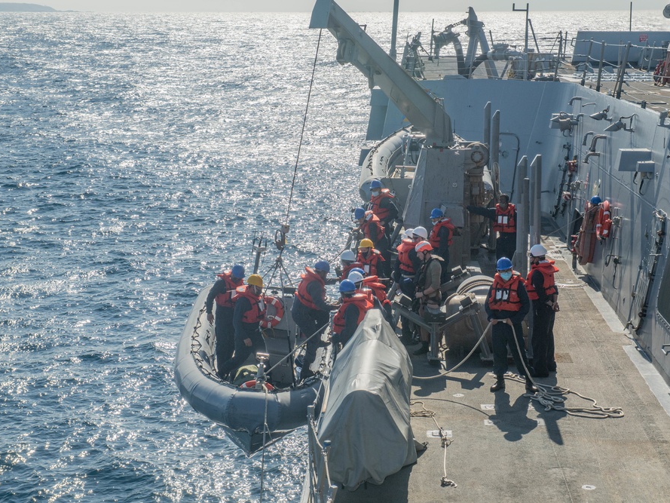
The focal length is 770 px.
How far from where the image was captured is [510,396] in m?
9.09

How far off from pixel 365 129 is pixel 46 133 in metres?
21.6

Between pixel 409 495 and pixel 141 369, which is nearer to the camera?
pixel 409 495

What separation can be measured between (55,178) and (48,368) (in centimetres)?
2178

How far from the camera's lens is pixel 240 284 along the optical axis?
38.6 ft

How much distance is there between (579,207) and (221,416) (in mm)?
9128

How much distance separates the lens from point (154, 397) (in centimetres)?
1736

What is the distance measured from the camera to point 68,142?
48.3 metres

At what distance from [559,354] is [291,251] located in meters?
17.5

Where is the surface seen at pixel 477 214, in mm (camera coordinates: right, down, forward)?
(2492, -646, 13470)

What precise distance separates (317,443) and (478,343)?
11.3 ft

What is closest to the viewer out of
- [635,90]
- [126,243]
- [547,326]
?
[547,326]

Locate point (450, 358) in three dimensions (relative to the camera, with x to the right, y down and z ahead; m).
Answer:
(1.54, 1.42, 10.26)

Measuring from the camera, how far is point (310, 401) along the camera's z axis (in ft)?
35.2

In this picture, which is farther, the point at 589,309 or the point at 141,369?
the point at 141,369

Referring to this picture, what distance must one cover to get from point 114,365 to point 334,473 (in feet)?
43.9

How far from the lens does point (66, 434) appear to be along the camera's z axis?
15.8 metres

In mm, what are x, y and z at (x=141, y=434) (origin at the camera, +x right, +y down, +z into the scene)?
(-3960, 3745, 15831)

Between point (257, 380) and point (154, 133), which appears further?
point (154, 133)

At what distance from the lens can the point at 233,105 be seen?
6868 cm

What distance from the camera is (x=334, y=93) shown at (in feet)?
262

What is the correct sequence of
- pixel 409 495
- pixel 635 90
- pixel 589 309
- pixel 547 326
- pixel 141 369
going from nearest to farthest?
pixel 409 495, pixel 547 326, pixel 589 309, pixel 635 90, pixel 141 369

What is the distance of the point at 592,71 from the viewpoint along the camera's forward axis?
22.1 meters
